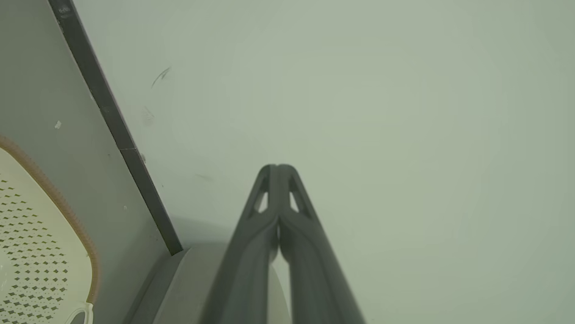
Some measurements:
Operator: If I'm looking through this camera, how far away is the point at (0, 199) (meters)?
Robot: 0.367m
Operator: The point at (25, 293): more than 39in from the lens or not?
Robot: no
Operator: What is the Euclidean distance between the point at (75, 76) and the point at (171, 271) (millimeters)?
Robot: 482mm
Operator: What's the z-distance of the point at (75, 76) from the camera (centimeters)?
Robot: 57.6cm
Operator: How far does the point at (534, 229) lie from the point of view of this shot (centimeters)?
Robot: 66.4cm
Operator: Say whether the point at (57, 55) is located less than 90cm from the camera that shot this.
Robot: yes
